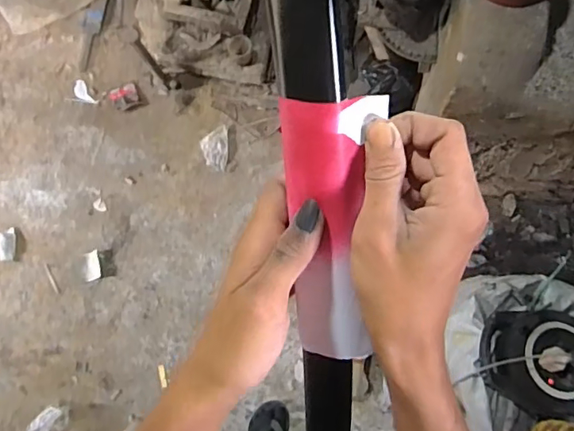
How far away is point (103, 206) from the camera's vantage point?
1694mm

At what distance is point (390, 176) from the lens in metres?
0.260

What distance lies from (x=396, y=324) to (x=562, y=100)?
1.037 meters

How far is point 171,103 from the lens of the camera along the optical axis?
1798 mm

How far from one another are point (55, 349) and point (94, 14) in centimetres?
114.4

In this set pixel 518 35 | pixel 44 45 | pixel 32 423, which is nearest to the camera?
pixel 518 35

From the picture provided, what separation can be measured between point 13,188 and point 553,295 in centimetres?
158.5

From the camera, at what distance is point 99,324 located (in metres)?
1.598

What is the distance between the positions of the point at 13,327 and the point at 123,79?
33.75 inches

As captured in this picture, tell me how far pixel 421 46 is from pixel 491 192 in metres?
0.522

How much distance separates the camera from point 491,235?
1.653 metres

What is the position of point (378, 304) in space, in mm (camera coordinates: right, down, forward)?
(48, 46, 269)

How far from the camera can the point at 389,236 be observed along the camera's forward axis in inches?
10.19

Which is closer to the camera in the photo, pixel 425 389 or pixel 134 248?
pixel 425 389

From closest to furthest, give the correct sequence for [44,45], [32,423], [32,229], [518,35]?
[518,35] → [32,423] → [32,229] → [44,45]

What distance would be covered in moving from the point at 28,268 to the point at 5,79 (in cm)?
67.2

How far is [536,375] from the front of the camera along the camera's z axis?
3.185ft

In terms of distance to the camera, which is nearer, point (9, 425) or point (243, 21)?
point (9, 425)

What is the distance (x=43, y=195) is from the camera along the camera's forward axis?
5.612 feet

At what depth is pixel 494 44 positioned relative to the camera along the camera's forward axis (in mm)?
1064

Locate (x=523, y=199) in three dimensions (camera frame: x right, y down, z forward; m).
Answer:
(0.754, -0.049, 1.615)

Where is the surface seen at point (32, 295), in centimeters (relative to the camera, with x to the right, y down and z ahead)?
(-74.1, 23.4, 161.2)

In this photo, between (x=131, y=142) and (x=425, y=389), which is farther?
(x=131, y=142)
